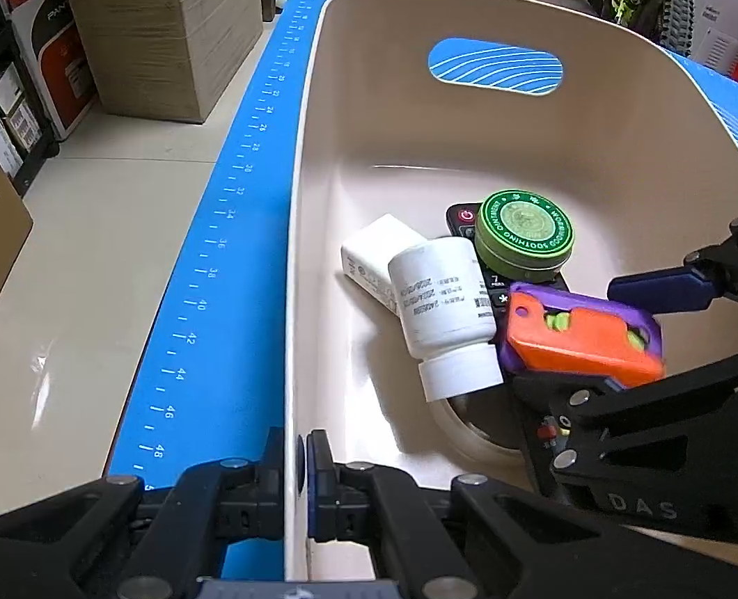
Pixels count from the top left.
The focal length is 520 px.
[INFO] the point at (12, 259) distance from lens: 75.1 cm
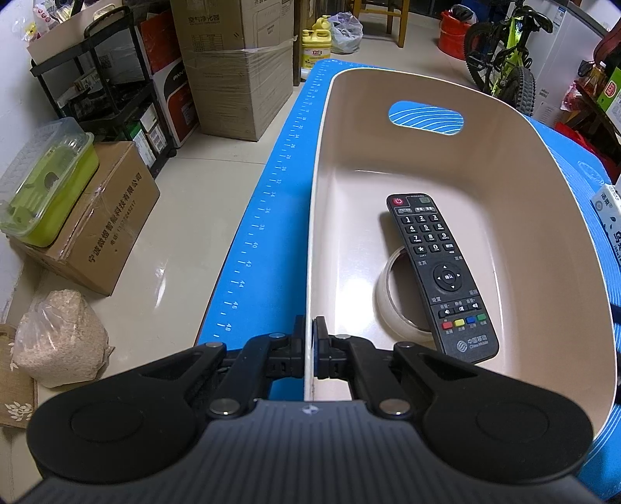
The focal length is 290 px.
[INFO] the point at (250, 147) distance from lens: 97.5 cm
